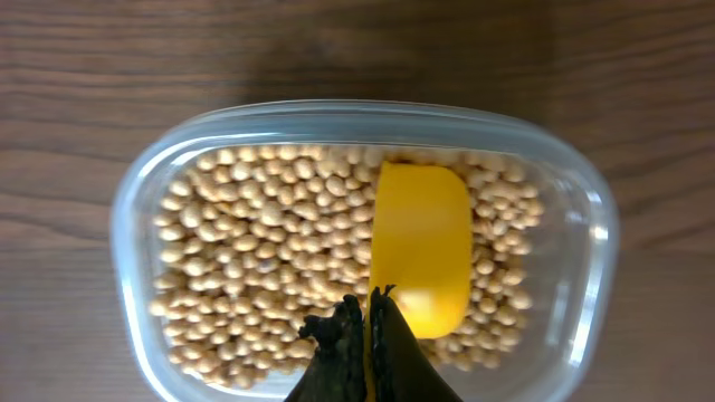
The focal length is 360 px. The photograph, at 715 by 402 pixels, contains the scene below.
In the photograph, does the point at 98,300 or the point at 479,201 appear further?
the point at 98,300

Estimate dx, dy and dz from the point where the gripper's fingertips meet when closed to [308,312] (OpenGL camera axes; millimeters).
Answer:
(-17, -9, -45)

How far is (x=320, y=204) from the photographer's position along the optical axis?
13.1 centimetres

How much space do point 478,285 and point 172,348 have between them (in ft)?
0.382

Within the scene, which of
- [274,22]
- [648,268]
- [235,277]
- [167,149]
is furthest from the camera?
[648,268]

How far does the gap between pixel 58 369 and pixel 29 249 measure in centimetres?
7.9

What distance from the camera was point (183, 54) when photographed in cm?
16.7

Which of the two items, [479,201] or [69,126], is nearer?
[479,201]

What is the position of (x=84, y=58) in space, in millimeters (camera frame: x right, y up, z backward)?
(-126, 65, -167)

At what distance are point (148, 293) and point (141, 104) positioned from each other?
3.88 inches

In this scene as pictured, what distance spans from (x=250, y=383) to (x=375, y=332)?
0.089 m

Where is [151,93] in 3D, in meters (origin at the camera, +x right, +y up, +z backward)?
(-0.097, 0.050, -0.172)

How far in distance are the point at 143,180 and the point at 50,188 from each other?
0.392 feet

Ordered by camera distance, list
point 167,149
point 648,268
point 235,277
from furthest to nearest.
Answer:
1. point 648,268
2. point 235,277
3. point 167,149

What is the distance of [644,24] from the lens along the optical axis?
0.164m

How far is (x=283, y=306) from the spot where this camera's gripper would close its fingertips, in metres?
0.050

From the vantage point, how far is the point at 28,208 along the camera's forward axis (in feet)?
0.617

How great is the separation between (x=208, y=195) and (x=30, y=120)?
0.411 feet

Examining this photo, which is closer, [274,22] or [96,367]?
[274,22]

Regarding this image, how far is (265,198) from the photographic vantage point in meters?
0.129

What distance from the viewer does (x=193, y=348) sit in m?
0.131

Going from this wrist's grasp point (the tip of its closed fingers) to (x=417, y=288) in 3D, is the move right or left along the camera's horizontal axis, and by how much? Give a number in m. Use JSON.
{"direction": "right", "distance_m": 0.020}

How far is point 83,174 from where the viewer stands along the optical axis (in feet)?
0.600

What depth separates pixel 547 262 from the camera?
0.132 meters

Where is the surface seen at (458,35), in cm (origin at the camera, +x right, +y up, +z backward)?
(4.8, 7.5, -16.5)

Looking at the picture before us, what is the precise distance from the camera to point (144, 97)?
0.565ft

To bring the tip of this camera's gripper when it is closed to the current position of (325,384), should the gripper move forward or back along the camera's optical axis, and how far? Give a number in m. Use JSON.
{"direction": "back", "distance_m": 0.033}
